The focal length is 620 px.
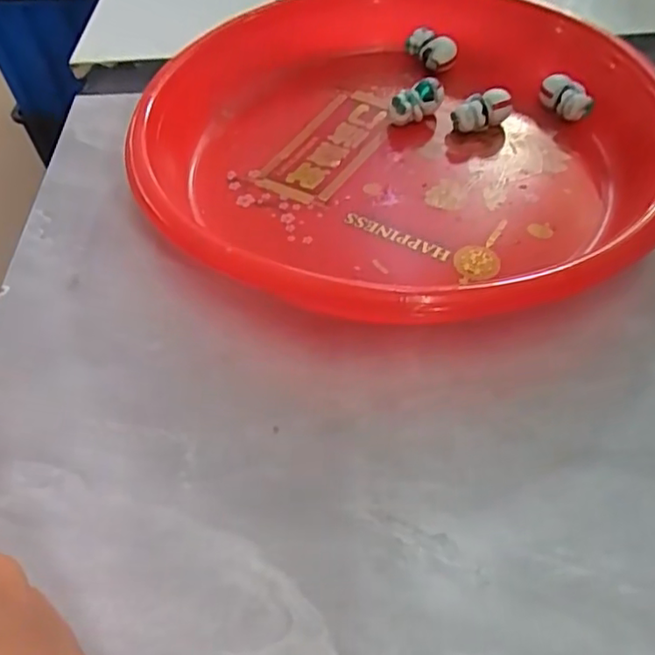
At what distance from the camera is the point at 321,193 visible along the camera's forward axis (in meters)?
0.240

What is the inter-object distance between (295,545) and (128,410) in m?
0.066

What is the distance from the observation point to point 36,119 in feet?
4.180

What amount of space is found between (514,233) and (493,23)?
11.4 cm

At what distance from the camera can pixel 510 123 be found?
0.261 meters

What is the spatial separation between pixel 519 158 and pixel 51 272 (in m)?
0.184

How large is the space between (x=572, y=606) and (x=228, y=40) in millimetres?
253

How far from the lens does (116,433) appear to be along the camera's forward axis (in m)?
0.181

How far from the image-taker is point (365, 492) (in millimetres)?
166

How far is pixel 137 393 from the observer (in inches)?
7.49

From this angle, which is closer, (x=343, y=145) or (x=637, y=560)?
(x=637, y=560)

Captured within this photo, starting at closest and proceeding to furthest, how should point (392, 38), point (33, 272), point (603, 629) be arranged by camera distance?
point (603, 629)
point (33, 272)
point (392, 38)

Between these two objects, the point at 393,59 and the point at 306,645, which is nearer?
the point at 306,645

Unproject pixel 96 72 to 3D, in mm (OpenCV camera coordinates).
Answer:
(-111, -123, 306)

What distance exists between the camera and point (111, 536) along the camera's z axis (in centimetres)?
16.2

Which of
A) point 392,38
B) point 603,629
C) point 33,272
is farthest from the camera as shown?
point 392,38

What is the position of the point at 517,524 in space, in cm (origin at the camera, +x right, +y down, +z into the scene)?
(4.9, 5.1, 16.0)

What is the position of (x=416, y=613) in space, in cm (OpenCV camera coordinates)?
(2.1, 6.8, 14.7)

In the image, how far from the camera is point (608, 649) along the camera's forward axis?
14.0cm

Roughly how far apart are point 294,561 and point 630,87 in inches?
7.70

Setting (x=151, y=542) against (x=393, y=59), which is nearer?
(x=151, y=542)

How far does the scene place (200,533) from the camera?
0.530ft

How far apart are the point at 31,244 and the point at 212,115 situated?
3.63 inches
